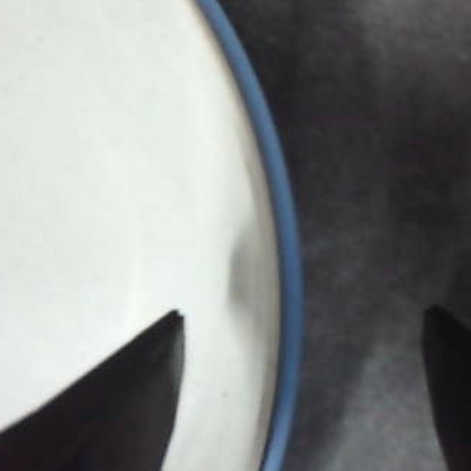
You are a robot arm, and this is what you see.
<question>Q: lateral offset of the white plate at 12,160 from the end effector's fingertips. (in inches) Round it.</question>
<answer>3 in left, roughly.</answer>
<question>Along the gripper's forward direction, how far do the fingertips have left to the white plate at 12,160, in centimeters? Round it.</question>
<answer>4 cm.</answer>
